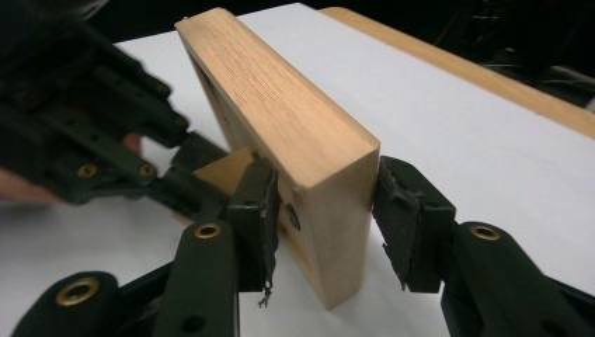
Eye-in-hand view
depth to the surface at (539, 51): 57.0in
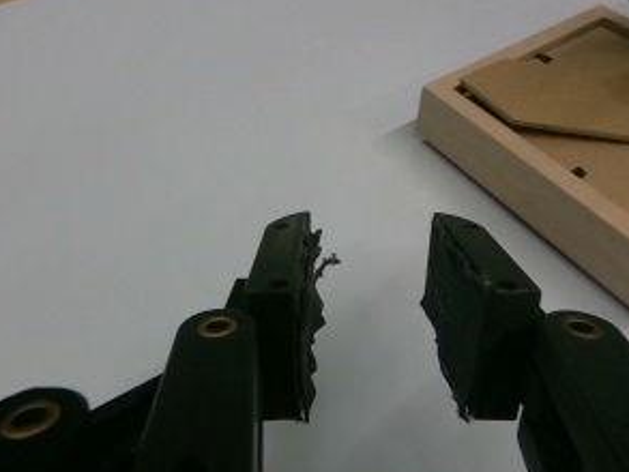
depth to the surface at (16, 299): 7.0in
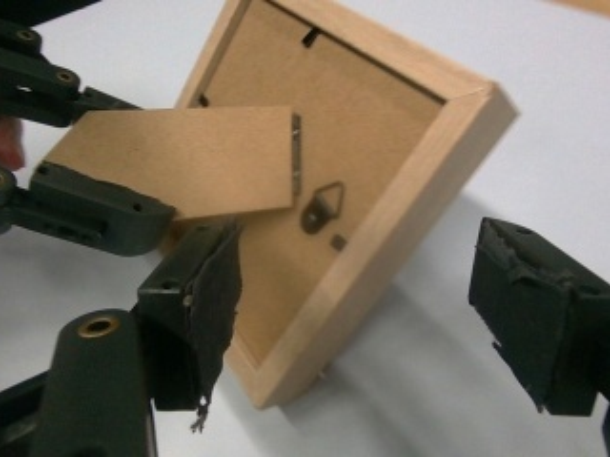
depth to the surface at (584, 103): 9.3in
